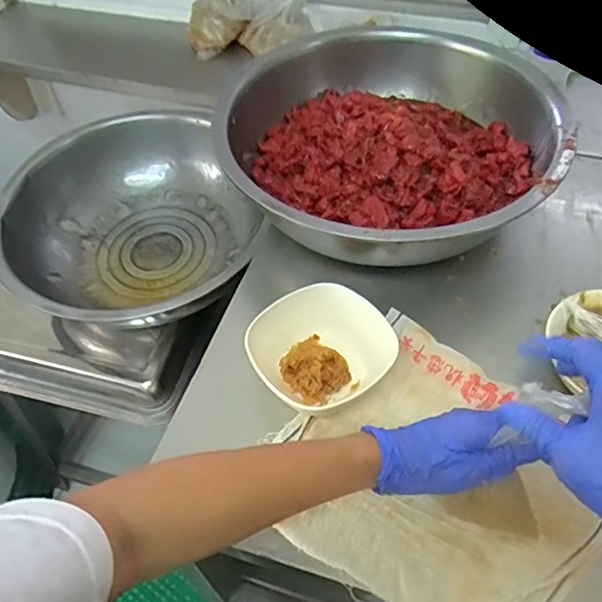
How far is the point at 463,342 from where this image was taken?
60.9 centimetres

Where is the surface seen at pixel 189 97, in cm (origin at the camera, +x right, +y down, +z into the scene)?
(-19.9, -36.5, 99.2)

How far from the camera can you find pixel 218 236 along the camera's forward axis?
3.000ft

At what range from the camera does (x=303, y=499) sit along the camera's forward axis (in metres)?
0.41

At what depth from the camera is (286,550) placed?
0.48m

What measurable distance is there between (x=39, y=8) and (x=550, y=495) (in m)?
1.24

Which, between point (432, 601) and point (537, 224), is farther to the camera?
point (537, 224)

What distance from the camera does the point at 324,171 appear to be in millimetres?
676

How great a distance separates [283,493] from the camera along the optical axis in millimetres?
397

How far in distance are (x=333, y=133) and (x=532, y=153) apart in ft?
0.82

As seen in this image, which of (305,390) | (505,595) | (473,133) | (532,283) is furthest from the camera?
(473,133)

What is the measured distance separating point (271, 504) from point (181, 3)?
1.04m

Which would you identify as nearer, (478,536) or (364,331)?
(478,536)

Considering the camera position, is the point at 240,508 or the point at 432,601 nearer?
the point at 240,508

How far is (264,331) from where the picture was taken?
0.58 meters

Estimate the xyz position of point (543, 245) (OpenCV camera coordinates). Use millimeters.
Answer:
(296, -68, 677)

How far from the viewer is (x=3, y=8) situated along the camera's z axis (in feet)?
3.56

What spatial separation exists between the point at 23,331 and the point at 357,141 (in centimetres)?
56.0

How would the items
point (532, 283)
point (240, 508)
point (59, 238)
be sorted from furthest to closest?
1. point (59, 238)
2. point (532, 283)
3. point (240, 508)

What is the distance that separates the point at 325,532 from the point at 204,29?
0.83m

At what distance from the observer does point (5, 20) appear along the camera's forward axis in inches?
43.33

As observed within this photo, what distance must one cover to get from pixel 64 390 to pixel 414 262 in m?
0.55

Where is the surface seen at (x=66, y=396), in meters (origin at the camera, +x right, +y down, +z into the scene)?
(-0.356, 0.145, 0.841)
